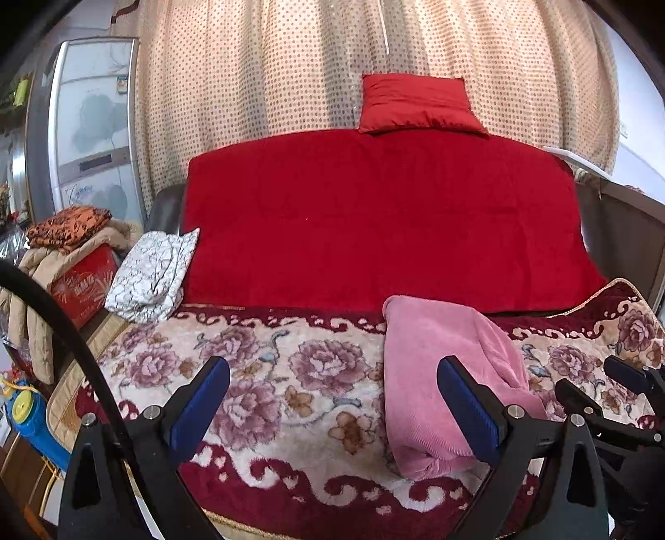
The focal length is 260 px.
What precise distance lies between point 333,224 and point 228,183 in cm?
39.4

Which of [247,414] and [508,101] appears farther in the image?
[508,101]

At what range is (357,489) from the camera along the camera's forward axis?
0.237 metres

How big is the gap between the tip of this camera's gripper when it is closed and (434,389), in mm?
208

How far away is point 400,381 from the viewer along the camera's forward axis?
30.8 cm

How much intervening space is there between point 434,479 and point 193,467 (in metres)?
0.336

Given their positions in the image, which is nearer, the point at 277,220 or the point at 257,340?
the point at 257,340

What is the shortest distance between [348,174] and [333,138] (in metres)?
0.139

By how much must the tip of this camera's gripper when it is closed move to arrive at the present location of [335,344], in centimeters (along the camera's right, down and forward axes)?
(0.9, 8.4, 35.6)

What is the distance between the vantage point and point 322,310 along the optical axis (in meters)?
0.612

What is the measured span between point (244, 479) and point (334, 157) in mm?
774

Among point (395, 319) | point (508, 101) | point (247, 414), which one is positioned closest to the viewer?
point (247, 414)

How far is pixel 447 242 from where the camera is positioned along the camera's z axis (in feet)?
1.959

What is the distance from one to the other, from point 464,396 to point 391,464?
26.3 cm

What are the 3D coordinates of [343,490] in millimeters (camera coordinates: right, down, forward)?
(16, 256, 237)

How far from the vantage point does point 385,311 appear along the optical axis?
0.504 metres

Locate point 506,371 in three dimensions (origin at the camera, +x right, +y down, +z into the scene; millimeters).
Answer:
(235, 116, 266)

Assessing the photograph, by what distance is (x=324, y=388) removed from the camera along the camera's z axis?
395 mm

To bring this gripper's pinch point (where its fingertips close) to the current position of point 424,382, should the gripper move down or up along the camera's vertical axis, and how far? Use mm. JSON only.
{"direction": "down", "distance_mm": 88}

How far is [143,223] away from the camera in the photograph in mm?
1027

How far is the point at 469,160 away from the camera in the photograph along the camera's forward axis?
58.4cm

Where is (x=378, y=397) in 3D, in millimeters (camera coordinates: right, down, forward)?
(75, 181, 372)

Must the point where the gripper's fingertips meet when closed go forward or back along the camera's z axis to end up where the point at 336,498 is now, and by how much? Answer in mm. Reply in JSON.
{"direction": "forward", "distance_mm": 97}

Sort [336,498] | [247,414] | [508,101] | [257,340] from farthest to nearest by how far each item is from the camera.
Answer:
1. [508,101]
2. [257,340]
3. [247,414]
4. [336,498]

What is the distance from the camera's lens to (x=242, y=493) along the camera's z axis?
0.769 ft

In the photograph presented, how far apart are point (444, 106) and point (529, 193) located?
38.7 centimetres

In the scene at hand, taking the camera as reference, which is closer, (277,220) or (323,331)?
(323,331)
